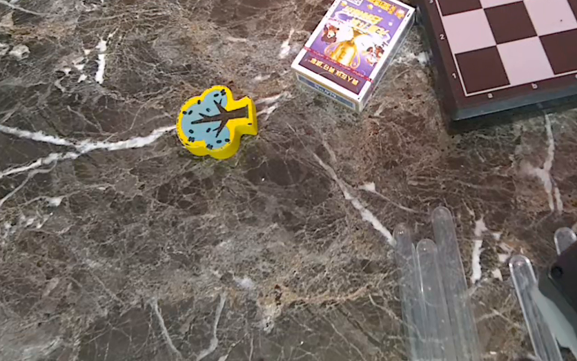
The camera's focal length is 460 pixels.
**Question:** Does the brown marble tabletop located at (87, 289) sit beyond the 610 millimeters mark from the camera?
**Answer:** No

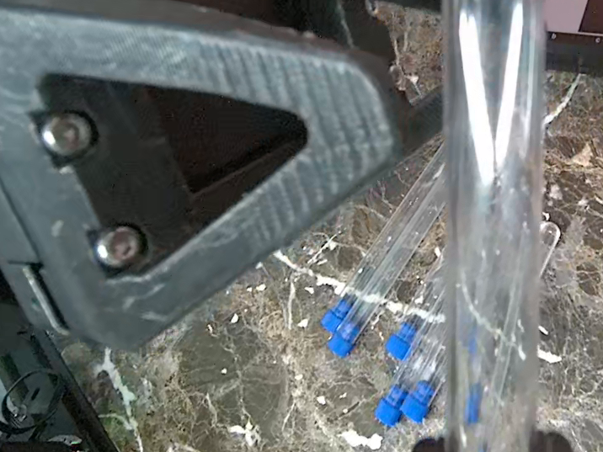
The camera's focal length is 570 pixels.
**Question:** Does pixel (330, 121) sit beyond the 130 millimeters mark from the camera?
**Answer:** No

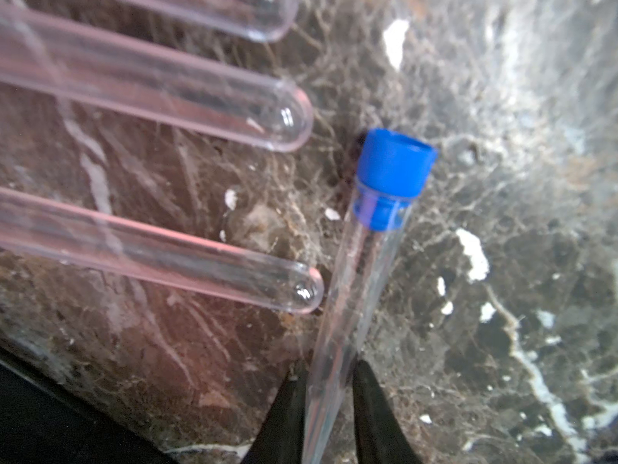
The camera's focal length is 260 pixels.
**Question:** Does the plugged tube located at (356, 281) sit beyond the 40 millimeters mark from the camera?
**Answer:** Yes

